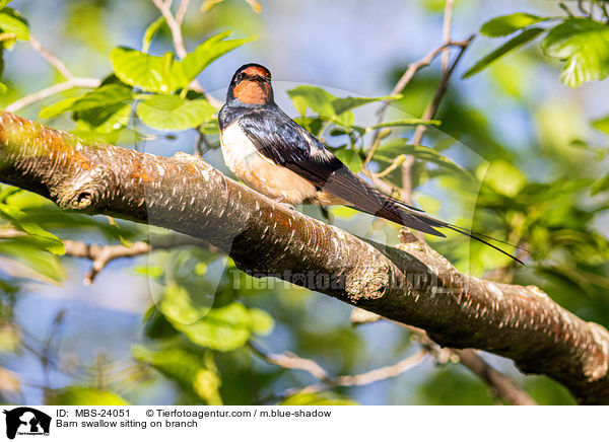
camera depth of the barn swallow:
38.8 cm
